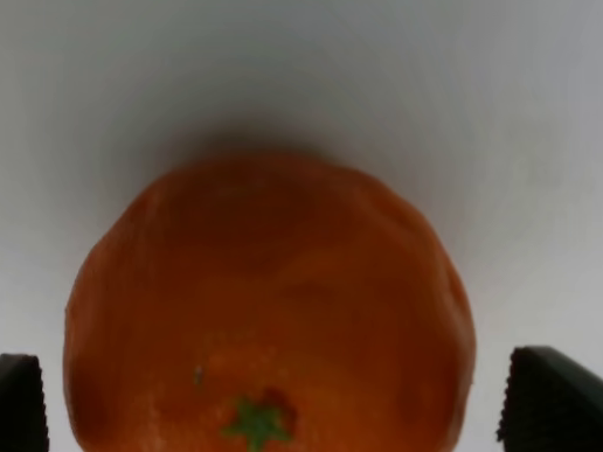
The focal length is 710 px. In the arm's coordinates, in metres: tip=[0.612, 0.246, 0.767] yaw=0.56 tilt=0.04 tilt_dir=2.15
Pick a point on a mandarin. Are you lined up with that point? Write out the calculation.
Mandarin: pixel (270, 319)
Spot straight below the gripper: (270, 375)
Offset right in the picture: about -0.001 m
Offset up in the picture: about 0.018 m
Picture right, in the arm's axes = (cos(yaw), sin(yaw)) = (cos(0.56), sin(0.56)) = (0.847, 0.531)
Picture up, in the arm's axes = (-sin(yaw), cos(yaw)) = (-0.531, 0.847)
Move = offset right * picture right + offset up * picture up = -0.001 * (0.847, 0.531) + 0.018 * (-0.531, 0.847) = (-0.010, 0.015) m
Goal = tip + move = (0.612, 0.246) + (-0.010, 0.015) = (0.602, 0.261) m
Distance to move = sqrt((-0.010)^2 + 0.015^2) = 0.018 m
Lined up (within 0.02 m)? 0.018 < 0.02, so yes
